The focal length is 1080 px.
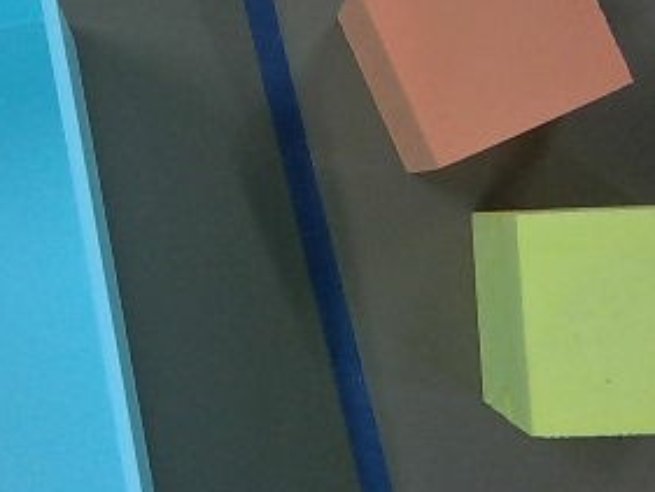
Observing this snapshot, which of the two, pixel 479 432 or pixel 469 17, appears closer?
pixel 469 17

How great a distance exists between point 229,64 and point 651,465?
197 mm

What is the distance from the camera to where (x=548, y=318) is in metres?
0.326

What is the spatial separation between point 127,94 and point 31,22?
0.136 ft

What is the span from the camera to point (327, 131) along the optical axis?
0.373 m

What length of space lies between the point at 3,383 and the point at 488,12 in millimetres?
200

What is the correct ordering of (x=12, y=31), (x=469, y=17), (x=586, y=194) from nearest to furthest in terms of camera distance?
(x=469, y=17) < (x=12, y=31) < (x=586, y=194)

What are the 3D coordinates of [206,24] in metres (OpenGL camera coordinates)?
(-0.042, 0.076, -0.367)

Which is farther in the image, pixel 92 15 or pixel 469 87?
pixel 92 15

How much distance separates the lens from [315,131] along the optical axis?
0.373 m

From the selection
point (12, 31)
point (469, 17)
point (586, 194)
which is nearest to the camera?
point (469, 17)

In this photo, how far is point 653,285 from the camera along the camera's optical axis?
0.328m

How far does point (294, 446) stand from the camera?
14.85 inches

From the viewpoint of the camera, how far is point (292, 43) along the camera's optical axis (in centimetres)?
37.0

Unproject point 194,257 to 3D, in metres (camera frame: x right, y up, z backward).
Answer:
(-0.046, -0.004, -0.371)

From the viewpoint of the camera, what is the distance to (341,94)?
373 mm

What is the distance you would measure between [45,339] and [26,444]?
36 mm

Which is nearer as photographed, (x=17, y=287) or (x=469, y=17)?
(x=469, y=17)

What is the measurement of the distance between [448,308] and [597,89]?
0.096m

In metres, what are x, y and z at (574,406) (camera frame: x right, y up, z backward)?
(0.070, -0.046, -0.328)

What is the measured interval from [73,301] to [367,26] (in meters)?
0.136

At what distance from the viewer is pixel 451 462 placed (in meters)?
0.383

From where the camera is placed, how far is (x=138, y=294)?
1.212 ft
